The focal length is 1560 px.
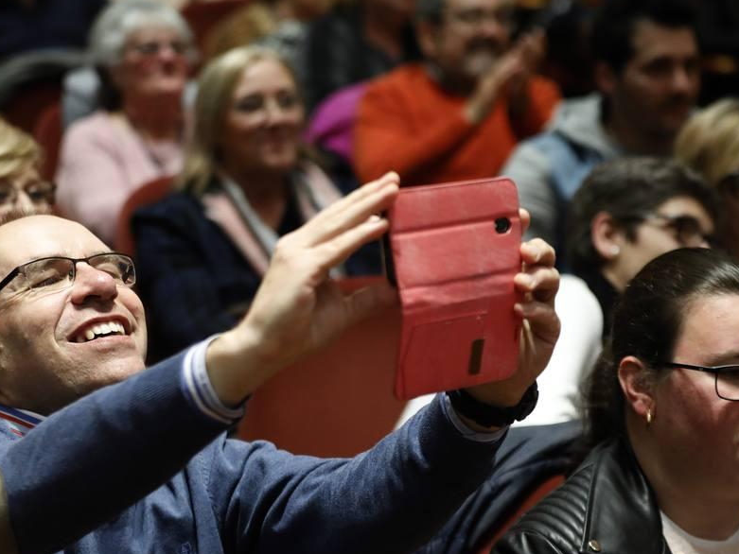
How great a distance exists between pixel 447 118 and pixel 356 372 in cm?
133

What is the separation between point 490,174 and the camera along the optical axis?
364 centimetres

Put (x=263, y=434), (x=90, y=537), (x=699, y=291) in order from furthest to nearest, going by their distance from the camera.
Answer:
(x=263, y=434) > (x=699, y=291) > (x=90, y=537)

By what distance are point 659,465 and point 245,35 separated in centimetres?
267

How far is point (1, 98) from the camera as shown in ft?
12.6

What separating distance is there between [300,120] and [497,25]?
0.89 metres

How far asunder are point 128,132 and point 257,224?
0.74 meters

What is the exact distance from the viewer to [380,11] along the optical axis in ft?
14.4

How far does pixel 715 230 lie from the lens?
2.63 metres

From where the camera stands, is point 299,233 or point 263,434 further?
point 263,434

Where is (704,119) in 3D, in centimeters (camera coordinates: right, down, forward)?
(60, -28, 283)

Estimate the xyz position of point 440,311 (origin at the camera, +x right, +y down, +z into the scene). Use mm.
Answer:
(56, 27, 1242)

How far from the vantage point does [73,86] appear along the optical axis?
12.2 ft

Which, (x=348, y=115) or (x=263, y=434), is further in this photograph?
(x=348, y=115)

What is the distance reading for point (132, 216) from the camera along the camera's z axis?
2874mm

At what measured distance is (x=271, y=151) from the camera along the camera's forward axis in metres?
3.02

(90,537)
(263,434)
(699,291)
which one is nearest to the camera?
(90,537)

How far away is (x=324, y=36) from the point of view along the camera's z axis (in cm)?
429

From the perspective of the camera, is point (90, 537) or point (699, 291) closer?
point (90, 537)

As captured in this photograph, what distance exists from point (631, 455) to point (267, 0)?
3355 mm

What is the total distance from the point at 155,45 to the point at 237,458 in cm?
215

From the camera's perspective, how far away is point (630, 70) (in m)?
3.37

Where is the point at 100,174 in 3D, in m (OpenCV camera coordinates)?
(-0.59, -0.23, 3.40)
